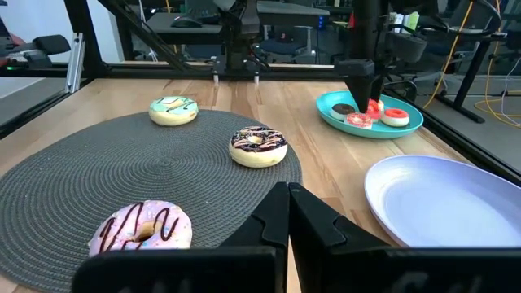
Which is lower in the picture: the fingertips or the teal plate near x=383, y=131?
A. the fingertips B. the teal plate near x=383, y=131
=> A
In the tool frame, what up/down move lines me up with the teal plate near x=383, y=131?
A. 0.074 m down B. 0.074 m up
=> A
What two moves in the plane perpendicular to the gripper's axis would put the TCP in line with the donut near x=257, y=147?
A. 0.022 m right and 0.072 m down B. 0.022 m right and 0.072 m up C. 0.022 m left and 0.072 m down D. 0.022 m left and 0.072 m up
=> C
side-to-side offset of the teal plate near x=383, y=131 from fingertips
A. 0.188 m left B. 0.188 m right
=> B
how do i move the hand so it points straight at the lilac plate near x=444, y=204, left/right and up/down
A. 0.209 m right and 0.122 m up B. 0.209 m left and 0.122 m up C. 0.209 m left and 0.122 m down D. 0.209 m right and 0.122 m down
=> D
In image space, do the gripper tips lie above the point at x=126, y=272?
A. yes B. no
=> A
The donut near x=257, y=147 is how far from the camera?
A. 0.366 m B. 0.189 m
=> A
